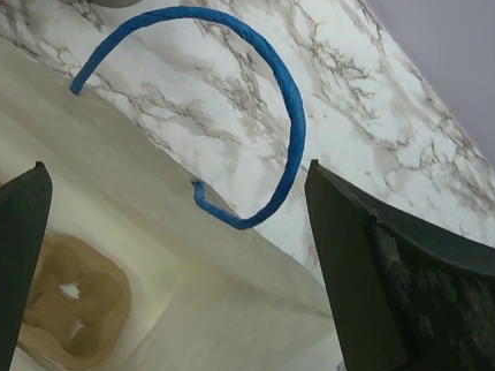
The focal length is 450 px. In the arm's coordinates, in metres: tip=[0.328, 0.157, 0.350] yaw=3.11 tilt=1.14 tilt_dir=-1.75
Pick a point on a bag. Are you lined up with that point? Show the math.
Bag: pixel (246, 324)
Going straight down, the gripper lands at: (92, 218)
Offset right in the image: about 0.085 m
Offset up in the image: about -0.074 m
Image right, in the arm's axes = (cos(yaw), sin(yaw)) = (cos(3.11), sin(3.11)) = (-1.000, 0.032)
Image up, in the arm's axes = (-sin(yaw), cos(yaw)) = (-0.032, -1.000)
Move = offset right * image right + offset up * image up = 0.085 * (-1.000, 0.032) + (-0.074) * (-0.032, -1.000) = (-0.083, 0.077) m
Target = tip + move = (0.328, 0.157) + (-0.083, 0.077) = (0.245, 0.234) m
Distance to move = sqrt((-0.083)^2 + 0.077^2) = 0.113 m
Lined up (within 0.02 m)? 0.113 >= 0.02, so no
